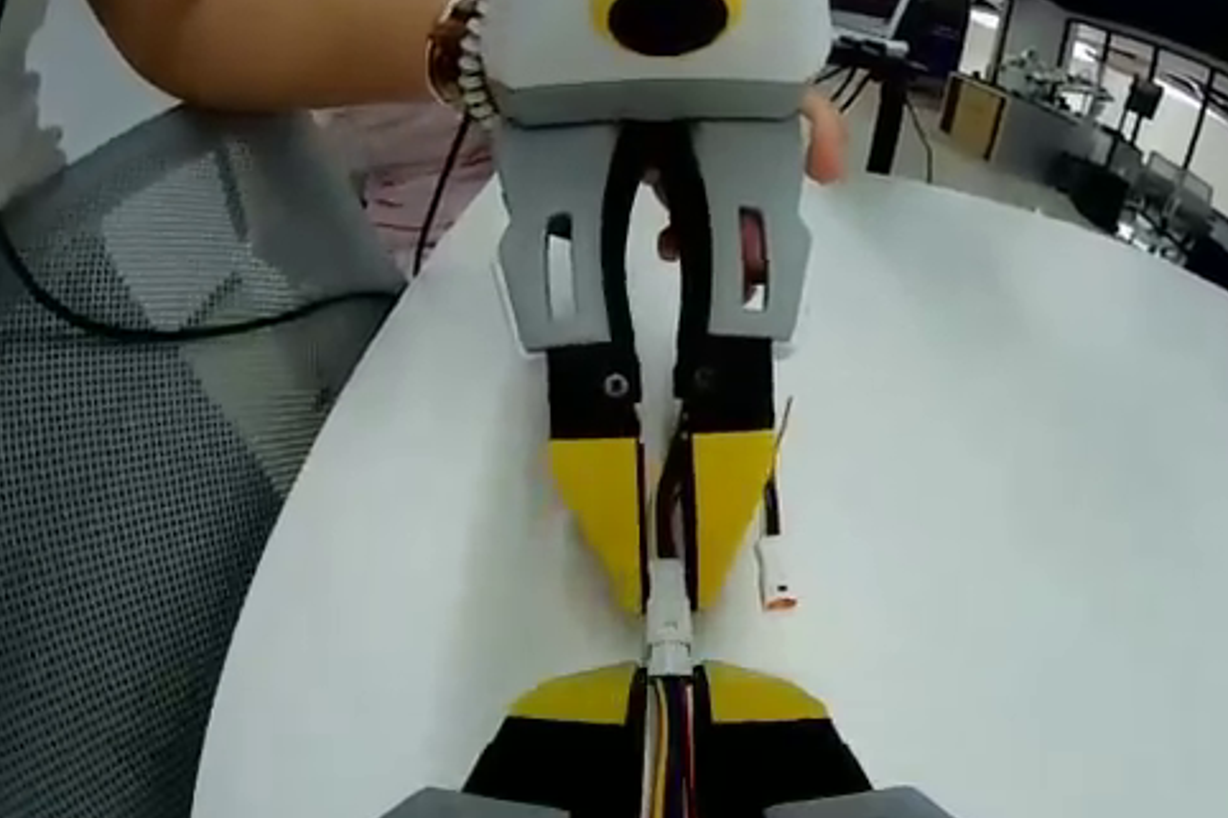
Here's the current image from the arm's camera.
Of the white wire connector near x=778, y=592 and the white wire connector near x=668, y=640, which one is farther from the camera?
The white wire connector near x=778, y=592

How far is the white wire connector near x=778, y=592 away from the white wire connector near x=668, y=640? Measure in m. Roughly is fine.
0.05 m

